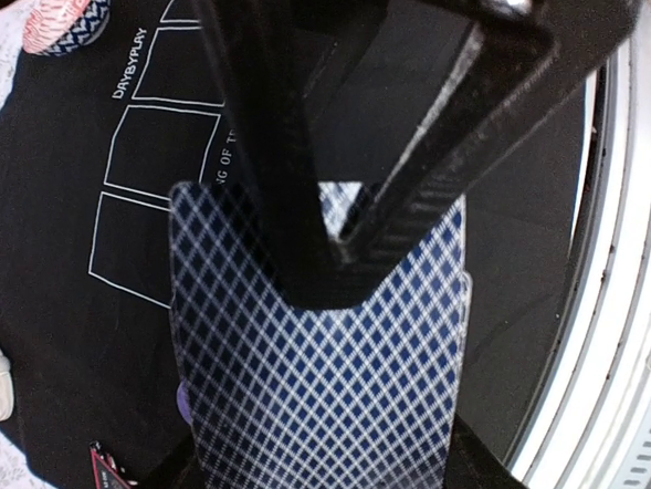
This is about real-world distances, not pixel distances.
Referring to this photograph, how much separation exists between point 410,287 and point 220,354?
0.037 m

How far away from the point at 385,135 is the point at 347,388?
194 mm

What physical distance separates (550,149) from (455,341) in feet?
0.665

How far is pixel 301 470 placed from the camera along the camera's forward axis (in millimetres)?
69

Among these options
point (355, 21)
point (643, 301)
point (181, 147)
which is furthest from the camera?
point (181, 147)

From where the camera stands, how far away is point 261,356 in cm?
6.8

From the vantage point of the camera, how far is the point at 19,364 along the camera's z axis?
0.297 metres

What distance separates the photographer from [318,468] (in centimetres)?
7.0

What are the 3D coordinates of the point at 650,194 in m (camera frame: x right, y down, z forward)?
(0.225, -0.033, 0.192)

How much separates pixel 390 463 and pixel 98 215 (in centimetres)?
29.9

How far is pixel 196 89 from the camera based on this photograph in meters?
0.265

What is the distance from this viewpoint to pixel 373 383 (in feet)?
0.227

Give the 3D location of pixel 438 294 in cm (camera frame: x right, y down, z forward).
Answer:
(2.1, 1.0, 6.9)

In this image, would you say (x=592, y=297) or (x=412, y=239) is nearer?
(x=412, y=239)

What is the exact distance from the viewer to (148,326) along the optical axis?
0.861 feet

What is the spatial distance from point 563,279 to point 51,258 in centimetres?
41.5

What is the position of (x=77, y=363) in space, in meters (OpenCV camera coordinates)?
(-0.222, 0.108, 0.277)

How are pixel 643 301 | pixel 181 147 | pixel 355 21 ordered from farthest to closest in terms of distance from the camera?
pixel 181 147, pixel 643 301, pixel 355 21

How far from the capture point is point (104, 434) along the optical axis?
0.269 metres

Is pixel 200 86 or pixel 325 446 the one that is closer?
pixel 325 446

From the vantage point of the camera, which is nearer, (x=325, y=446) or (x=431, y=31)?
(x=325, y=446)

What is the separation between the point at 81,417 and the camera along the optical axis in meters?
0.276

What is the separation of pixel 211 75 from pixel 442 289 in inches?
10.35
